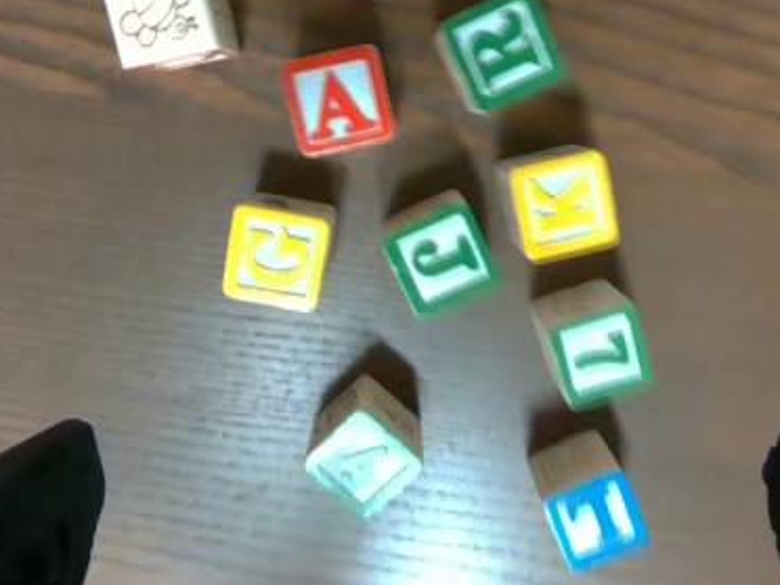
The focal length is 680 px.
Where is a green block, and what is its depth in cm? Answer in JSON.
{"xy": [495, 40], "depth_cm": 20.7}
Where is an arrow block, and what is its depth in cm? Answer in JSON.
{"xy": [365, 449], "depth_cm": 22.7}
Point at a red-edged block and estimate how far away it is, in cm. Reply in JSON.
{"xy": [332, 80], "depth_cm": 20.6}
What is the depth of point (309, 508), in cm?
26.2
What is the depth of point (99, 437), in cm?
25.3
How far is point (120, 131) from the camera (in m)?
0.235
